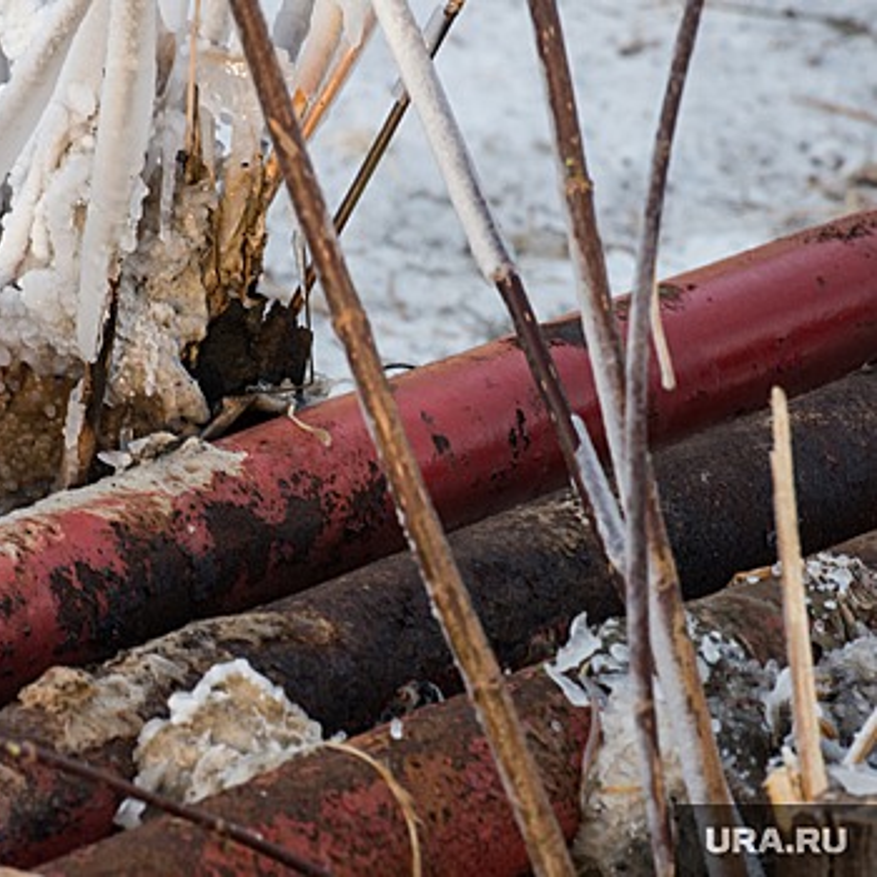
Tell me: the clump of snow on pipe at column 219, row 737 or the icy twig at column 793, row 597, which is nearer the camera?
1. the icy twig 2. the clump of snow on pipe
1. the icy twig
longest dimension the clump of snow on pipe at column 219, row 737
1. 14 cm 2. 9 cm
1. 14 cm
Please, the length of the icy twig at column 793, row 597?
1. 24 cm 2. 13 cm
1. 24 cm
